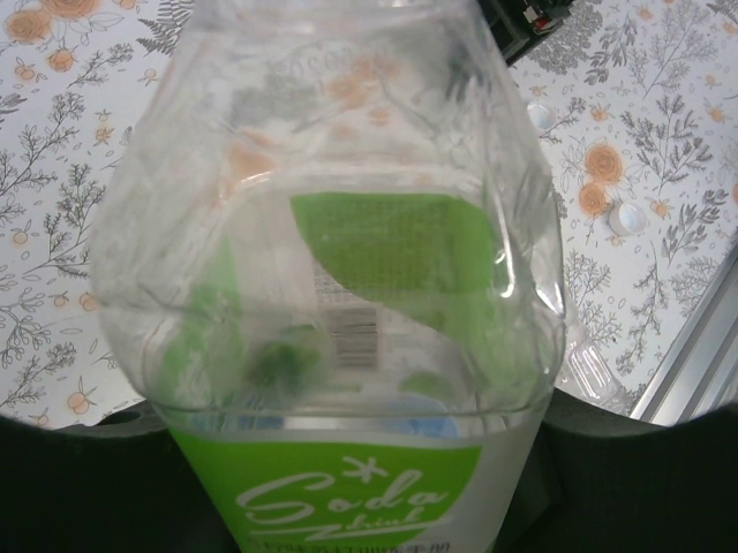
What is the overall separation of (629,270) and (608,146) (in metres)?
0.122

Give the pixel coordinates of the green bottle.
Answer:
(347, 289)

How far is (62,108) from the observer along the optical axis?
0.344m

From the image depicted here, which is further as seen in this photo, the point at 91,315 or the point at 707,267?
the point at 707,267

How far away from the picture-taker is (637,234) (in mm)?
414

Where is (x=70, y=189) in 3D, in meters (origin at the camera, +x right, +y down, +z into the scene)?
(-0.219, -0.066, 0.333)

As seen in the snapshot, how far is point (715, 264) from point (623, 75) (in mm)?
208

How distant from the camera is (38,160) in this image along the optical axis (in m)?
0.333

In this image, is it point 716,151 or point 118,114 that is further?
point 716,151

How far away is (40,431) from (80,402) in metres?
0.328

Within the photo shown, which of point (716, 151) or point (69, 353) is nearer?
point (69, 353)

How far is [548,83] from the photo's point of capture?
1.424ft

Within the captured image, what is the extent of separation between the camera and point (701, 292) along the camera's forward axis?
0.417 metres

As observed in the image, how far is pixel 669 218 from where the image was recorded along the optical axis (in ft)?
1.403

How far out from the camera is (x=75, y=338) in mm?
314

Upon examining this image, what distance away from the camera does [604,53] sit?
17.93 inches

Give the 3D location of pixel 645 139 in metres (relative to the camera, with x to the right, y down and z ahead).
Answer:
(0.277, -0.136, 0.442)

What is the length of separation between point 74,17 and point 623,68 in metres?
0.506
